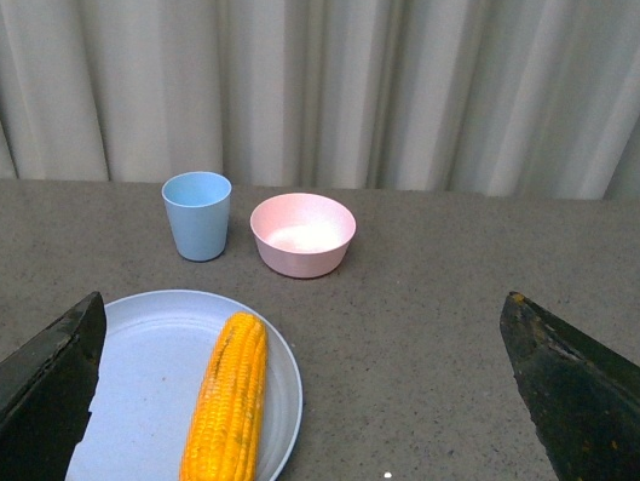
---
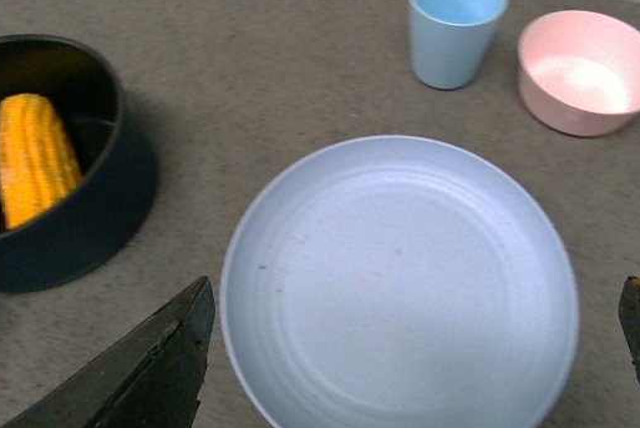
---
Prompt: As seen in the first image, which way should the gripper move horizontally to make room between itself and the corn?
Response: Right

